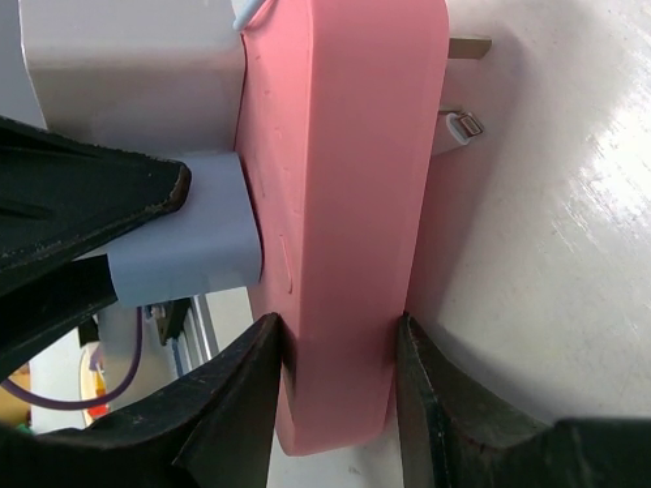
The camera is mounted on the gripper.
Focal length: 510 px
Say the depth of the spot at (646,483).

It's 2.9 centimeters away.

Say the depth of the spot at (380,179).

It's 11.3 centimeters away.

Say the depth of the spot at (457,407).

It's 7.9 centimeters away.

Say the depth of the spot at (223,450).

It's 8.3 centimeters away.

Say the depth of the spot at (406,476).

It's 10.4 centimeters away.

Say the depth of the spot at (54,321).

It's 16.3 centimeters away.

